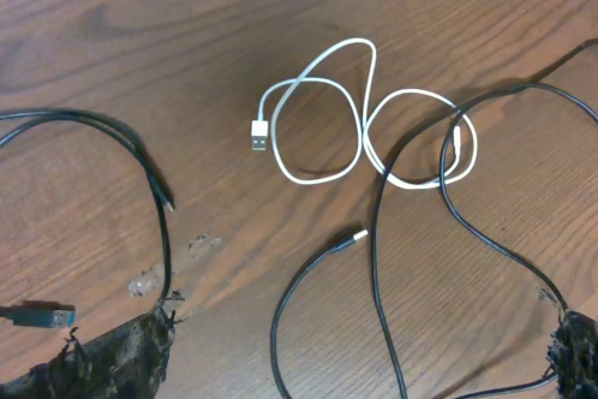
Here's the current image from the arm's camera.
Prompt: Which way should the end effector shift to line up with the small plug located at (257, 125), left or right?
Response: left

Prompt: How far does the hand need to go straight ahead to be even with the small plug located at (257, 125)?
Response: 272 mm

